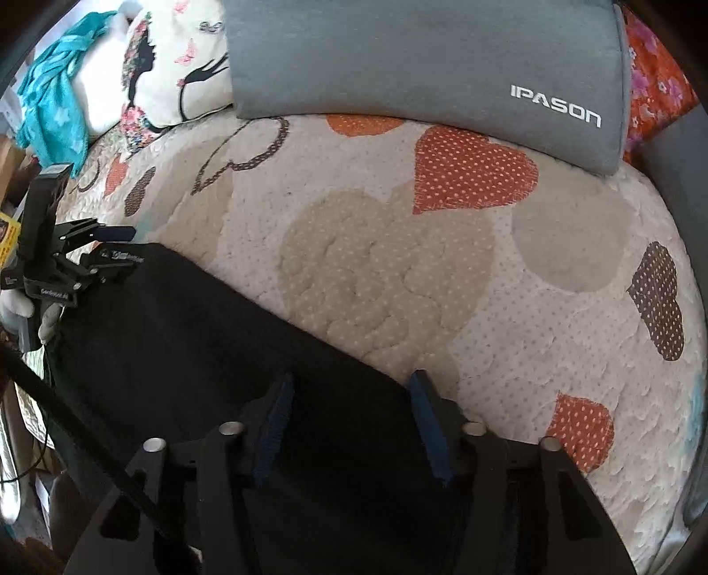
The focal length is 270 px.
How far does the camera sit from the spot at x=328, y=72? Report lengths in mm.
I'd say 168 millimeters.
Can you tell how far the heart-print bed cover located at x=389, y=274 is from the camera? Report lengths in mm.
It's about 133 millimeters away.
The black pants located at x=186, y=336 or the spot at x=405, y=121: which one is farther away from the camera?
I think the spot at x=405, y=121.
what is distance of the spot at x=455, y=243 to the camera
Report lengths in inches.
The spot at x=455, y=243 sits about 5.1 inches away.
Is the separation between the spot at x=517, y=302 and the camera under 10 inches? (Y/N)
Y
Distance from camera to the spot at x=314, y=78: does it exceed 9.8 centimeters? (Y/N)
Y
